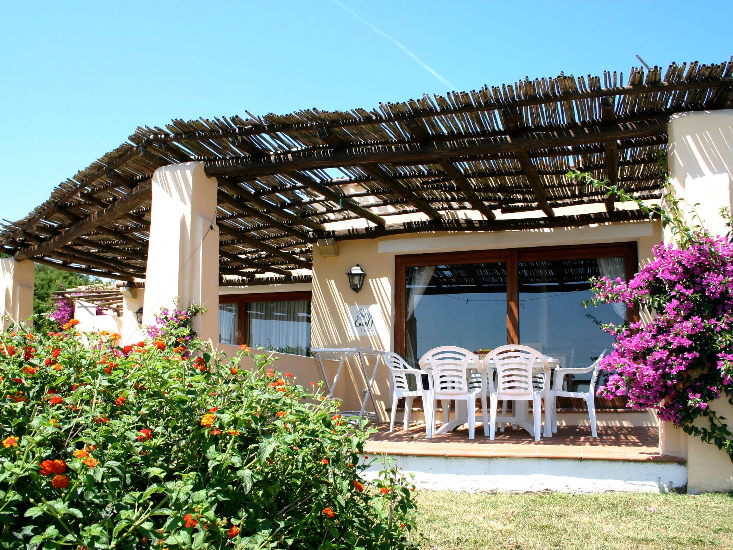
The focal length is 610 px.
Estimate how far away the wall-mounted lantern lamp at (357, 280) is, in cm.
806.2
